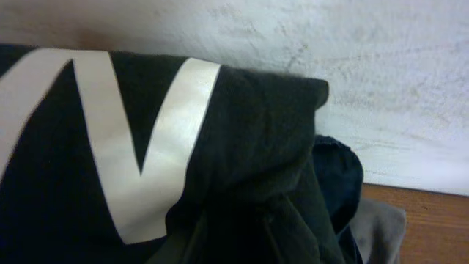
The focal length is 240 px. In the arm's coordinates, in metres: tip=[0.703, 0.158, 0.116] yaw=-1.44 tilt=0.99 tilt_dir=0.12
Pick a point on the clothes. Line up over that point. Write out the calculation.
Clothes: pixel (242, 147)
Spot straight below the gripper: (232, 216)
Error right in the picture ≈ 0.003 m
Error up in the picture ≈ 0.022 m
Picture right, in the arm's axes = (cos(yaw), sin(yaw)) = (cos(-1.44), sin(-1.44)) = (0.130, -0.991)
Picture up, in the arm's axes = (-sin(yaw), cos(yaw)) = (0.991, 0.130)
Move = error right * picture right + error up * picture up = 0.003 * (0.130, -0.991) + 0.022 * (0.991, 0.130) = (0.022, 0.000) m
Target = tip + move = (0.703, 0.158) + (0.022, 0.000) = (0.725, 0.158) m
Distance to move = sqrt(0.022^2 + 0.000^2) = 0.022 m
Lined up already (within 0.02 m)? 0.022 >= 0.02, so no
